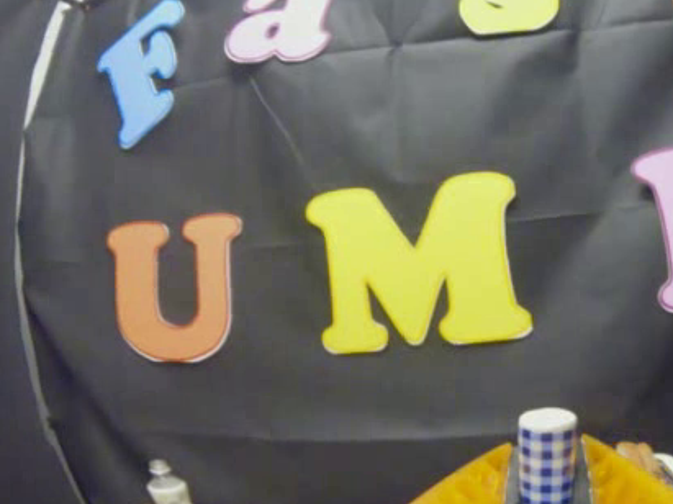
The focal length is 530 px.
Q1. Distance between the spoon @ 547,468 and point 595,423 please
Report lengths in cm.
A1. roughly 74.1 cm

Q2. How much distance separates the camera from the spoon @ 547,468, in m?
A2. roughly 0.106 m

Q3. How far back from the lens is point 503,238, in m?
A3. roughly 0.801 m

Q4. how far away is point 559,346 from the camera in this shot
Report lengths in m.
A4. roughly 0.750 m

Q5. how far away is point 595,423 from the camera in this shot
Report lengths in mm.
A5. roughly 714 mm

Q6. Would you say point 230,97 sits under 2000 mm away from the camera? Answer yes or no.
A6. yes

